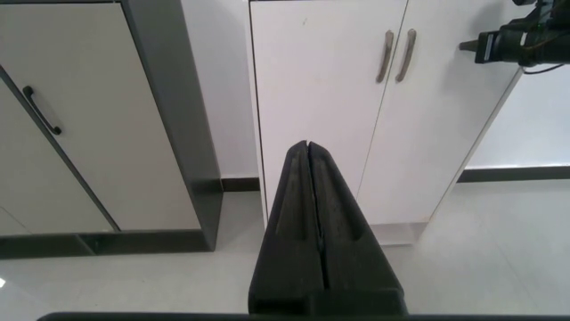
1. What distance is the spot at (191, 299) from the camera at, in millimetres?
The spot at (191, 299) sits about 1009 mm away.
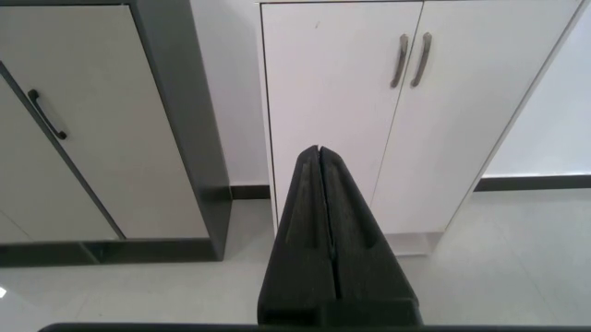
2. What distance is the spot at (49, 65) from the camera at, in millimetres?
The spot at (49, 65) sits about 566 mm away.
